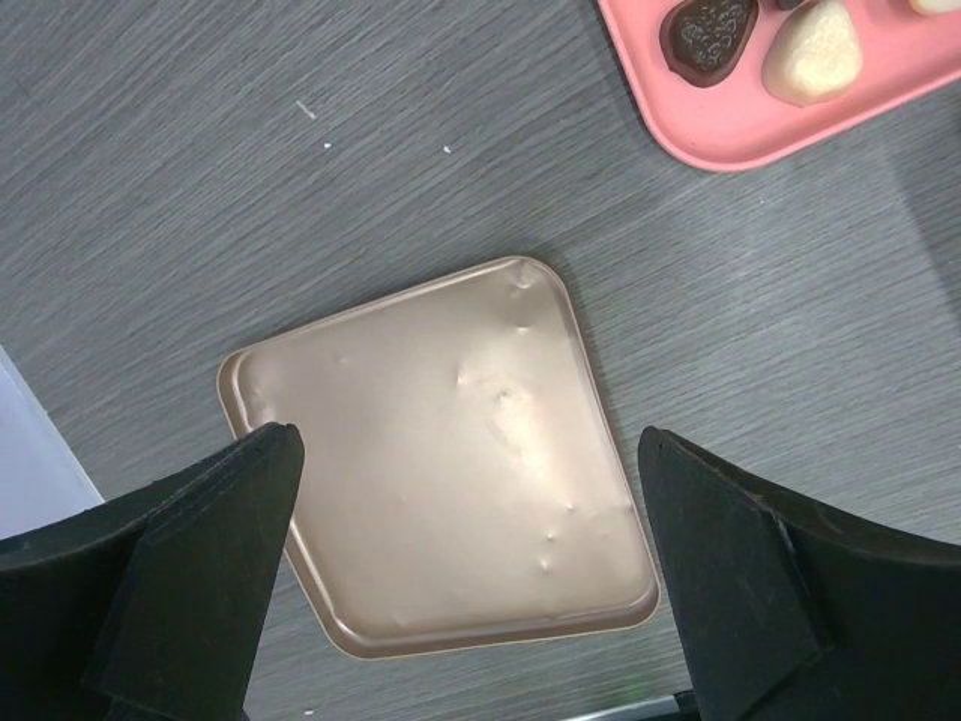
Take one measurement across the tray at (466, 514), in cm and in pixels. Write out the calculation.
Real size ≈ 18.8 cm
Opposite edges: (379, 301), (488, 642)
Size in pixels = √((488 - 379)² + (642 - 301)²) = 358 px
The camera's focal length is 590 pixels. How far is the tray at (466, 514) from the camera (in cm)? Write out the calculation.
Depth = focal length · real size / size in pixels = 590 · 18.8 / 358 = 31.0 cm
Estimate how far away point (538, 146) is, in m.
0.240
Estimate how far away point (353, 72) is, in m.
0.250
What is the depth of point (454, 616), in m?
0.316
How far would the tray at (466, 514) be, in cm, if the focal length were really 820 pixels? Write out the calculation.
Depth = focal length · real size / size in pixels = 820 · 18.8 / 358 = 43.1 cm
